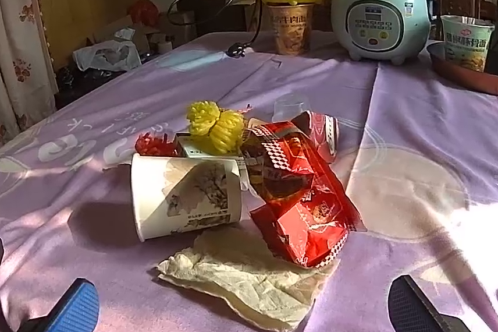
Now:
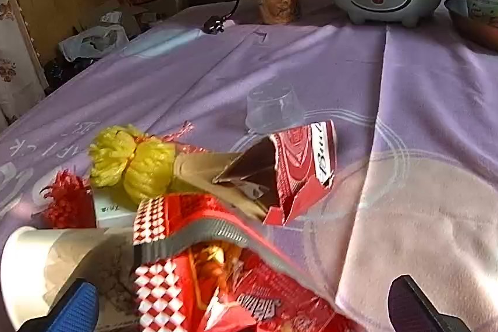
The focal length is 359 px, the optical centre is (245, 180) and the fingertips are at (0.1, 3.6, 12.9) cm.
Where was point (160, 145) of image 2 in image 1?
[235, 114]
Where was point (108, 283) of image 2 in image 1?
[207, 184]
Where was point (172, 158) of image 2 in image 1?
[244, 122]
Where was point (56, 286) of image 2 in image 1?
[173, 183]
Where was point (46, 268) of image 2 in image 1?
[165, 173]
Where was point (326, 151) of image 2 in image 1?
[333, 137]
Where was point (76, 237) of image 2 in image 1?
[182, 159]
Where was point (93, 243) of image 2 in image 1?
[196, 162]
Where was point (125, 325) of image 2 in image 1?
[210, 216]
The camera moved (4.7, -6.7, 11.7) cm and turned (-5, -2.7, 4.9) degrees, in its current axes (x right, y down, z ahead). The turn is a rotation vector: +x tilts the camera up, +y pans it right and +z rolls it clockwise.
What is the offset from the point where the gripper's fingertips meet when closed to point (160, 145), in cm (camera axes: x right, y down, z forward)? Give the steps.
Same point in image 1: (235, 114)
Lens distortion: small
Corrected for the turn = (235, 114) rotated by (5, 2.7, -4.9) degrees = (245, 81)
Disparity in x = 245 - 160 = 85 px
Pixels from centre = 245 - 245 = 0 px
Depth = (focal length · move right - pixels from centre · move ahead) / disparity = (359 · 4.7 - 0 · 11.7) / 85 = (1687.3 - 0) / 85 = 1687.3 / 85 = 19.9 cm
Right of the camera = (x - centre x) · depth / focal length = (160 - 245) · 19.9 / 359 = -4.7 cm
Down from the camera = (y - centre y) · depth / focal length = (145 - 180) · 19.9 / 359 = -1.9 cm
From the fingertips = (right, down, depth) - fingertips = (-4.7, -1.9, 19.9) - (0.1, 3.6, 12.9) = (-4.8, -5.5, 7.0) cm
Between the fingers? no
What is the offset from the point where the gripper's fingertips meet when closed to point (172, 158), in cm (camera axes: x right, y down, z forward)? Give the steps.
Same point in image 1: (244, 122)
Lens distortion: small
Corrected for the turn = (244, 122) rotated by (5, 2.7, -4.9) degrees = (255, 89)
Disparity in x = 255 - 172 = 83 px
Pixels from centre = 255 - 245 = 10 px
Depth = (focal length · move right - pixels from centre · move ahead) / disparity = (359 · 4.7 - 10 · 11.7) / 83 = (1687.3 - 117) / 83 = 1570.3 / 83 = 18.9 cm
Right of the camera = (x - centre x) · depth / focal length = (172 - 245) · 18.9 / 359 = -3.8 cm
Down from the camera = (y - centre y) · depth / focal length = (158 - 180) · 18.9 / 359 = -1.2 cm
From the fingertips = (right, down, depth) - fingertips = (-3.8, -1.2, 18.9) - (0.1, 3.6, 12.9) = (-3.9, -4.8, 6.0) cm
Between the fingers? no
